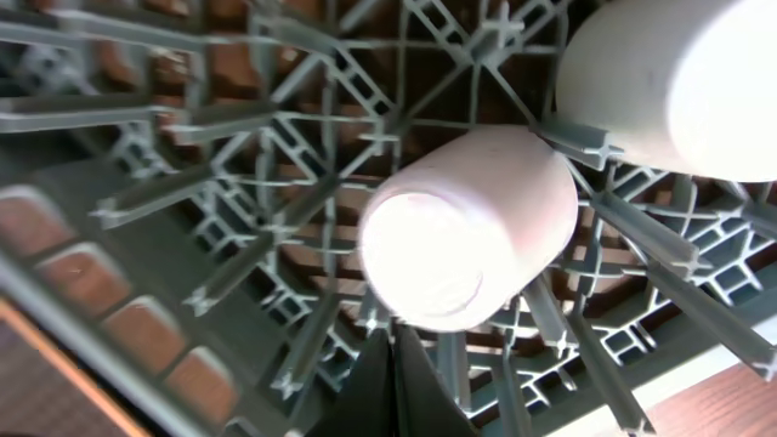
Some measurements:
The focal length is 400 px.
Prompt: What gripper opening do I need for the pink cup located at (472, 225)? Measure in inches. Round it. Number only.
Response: 2

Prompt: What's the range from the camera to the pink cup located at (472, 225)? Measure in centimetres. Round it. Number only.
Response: 11

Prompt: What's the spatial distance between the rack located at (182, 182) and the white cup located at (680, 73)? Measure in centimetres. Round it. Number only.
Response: 21

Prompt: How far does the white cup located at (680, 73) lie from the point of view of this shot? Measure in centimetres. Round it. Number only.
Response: 11

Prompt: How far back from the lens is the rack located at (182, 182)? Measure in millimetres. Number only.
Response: 202

